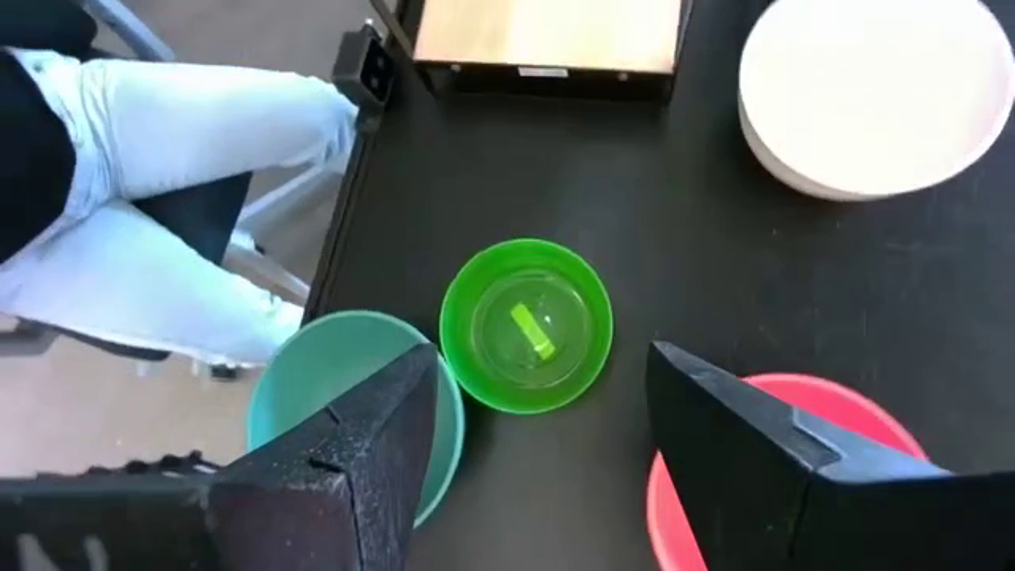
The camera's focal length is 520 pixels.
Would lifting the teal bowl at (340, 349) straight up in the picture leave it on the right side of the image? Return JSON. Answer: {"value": "no"}
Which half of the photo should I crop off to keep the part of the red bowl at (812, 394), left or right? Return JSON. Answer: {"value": "left"}
